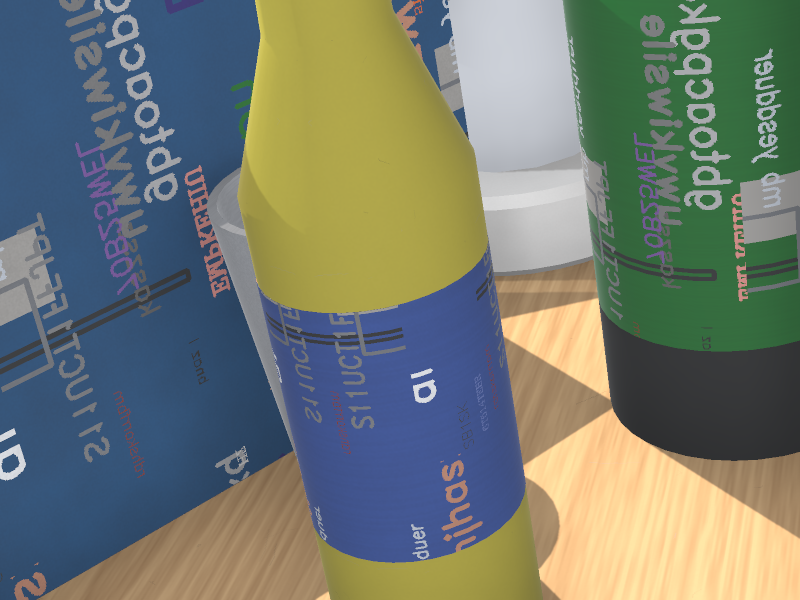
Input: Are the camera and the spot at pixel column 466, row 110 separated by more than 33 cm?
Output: yep
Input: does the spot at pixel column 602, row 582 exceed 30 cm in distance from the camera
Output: yep
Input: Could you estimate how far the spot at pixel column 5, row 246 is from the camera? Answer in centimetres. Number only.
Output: 45.4
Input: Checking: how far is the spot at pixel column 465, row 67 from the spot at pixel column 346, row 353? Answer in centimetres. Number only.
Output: 25.8
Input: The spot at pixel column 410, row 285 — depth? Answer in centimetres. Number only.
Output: 37.9
